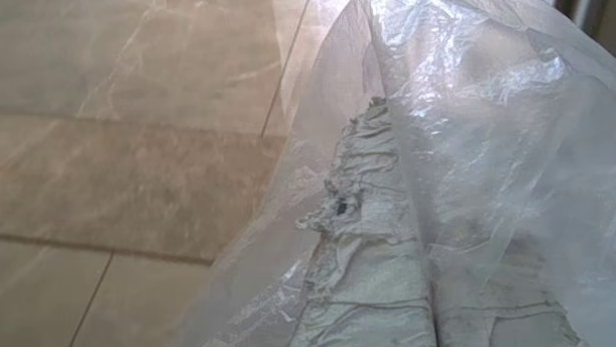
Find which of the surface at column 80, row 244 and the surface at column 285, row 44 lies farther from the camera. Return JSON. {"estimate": "surface at column 285, row 44"}
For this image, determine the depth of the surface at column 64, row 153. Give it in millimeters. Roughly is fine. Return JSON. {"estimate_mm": 1068}
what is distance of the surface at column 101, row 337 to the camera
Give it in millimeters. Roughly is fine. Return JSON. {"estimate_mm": 849}
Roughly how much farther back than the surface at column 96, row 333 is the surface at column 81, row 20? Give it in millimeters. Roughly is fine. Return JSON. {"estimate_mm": 455}
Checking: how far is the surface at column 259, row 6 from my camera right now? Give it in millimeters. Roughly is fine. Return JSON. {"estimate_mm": 1309}
